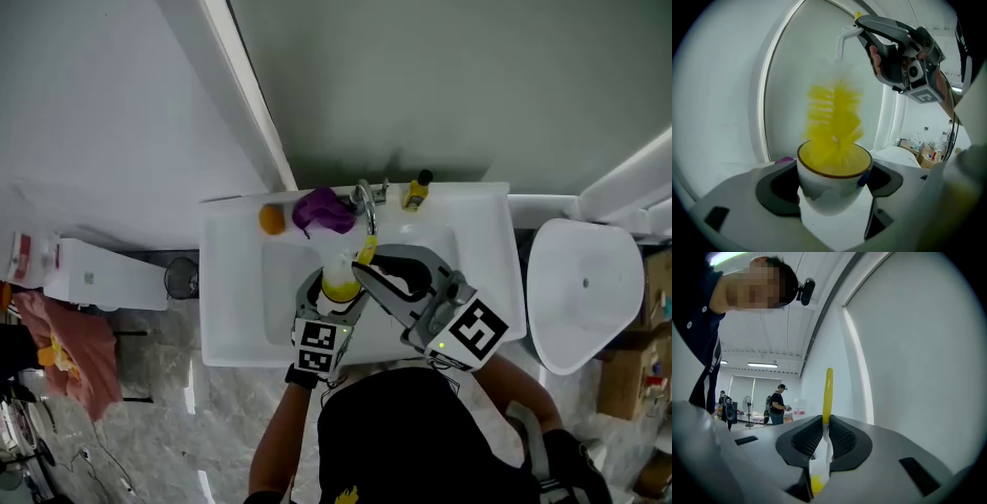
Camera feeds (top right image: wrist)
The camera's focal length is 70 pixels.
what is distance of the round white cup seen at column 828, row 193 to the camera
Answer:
5.0 cm.
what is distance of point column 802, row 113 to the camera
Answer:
44.1 cm.
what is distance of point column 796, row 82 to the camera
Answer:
38.1 cm.
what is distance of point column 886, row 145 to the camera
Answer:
100.5 cm.
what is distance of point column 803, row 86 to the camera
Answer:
40.7 cm.
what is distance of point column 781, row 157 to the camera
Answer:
42.5 cm.
